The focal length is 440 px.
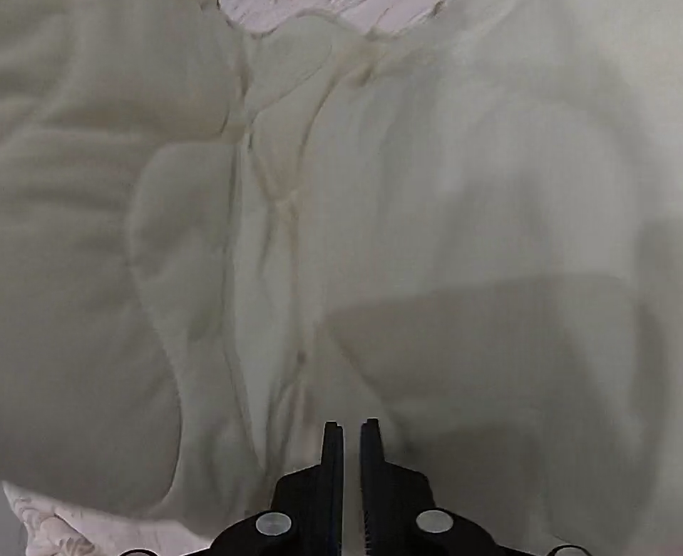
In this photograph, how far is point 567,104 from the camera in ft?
0.528

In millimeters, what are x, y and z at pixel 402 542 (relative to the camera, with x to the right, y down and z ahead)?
(11, 45, 66)

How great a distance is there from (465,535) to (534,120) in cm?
16.1

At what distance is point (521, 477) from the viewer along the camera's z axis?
0.123 m

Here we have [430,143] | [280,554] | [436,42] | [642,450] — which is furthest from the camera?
[436,42]

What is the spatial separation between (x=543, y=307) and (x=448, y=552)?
99mm

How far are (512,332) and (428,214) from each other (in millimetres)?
57

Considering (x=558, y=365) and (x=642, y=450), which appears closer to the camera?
(x=642, y=450)

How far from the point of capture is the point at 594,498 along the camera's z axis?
0.350 feet

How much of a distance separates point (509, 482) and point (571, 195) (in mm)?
103

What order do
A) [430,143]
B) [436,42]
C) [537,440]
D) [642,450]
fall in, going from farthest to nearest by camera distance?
1. [436,42]
2. [430,143]
3. [537,440]
4. [642,450]

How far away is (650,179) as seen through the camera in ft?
0.426

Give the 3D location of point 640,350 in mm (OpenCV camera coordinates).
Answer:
(94, 20, 115)

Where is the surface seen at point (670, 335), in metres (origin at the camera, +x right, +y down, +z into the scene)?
(0.103, 0.015, 0.110)

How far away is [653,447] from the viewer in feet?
0.332

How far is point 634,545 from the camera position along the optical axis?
0.303ft

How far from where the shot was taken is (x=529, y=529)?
0.114 metres

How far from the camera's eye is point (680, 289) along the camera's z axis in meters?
0.112

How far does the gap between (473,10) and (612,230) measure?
0.182m

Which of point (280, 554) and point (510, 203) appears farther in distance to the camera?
point (510, 203)

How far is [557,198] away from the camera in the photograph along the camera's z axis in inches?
5.77

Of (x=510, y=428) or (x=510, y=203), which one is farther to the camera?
(x=510, y=203)

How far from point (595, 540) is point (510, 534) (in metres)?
0.028
